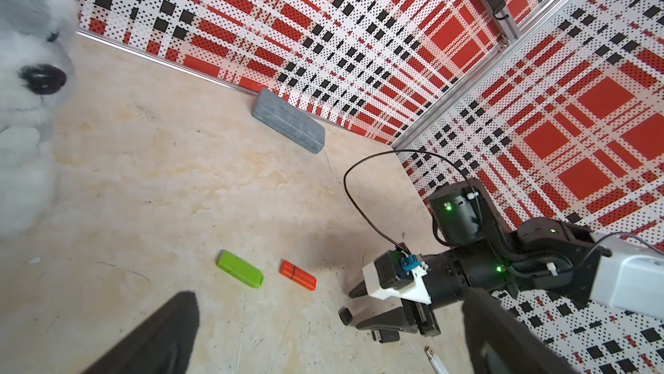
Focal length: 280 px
[request] How far off is the green usb drive from the hand's fingertips? Tell me briefly.
[reply] The gap from the gripper tips to the green usb drive is around 27.2 centimetres.
